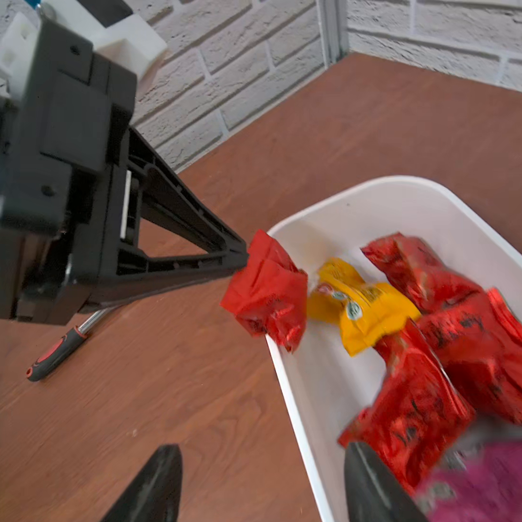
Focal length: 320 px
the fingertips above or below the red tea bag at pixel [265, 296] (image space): below
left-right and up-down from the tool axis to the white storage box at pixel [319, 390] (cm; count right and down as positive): [+4.1, +9.5]
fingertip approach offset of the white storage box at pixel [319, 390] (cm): 12.7
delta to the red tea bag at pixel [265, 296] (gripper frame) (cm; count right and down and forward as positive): [-0.1, -0.2, +9.1]
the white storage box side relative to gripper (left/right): right
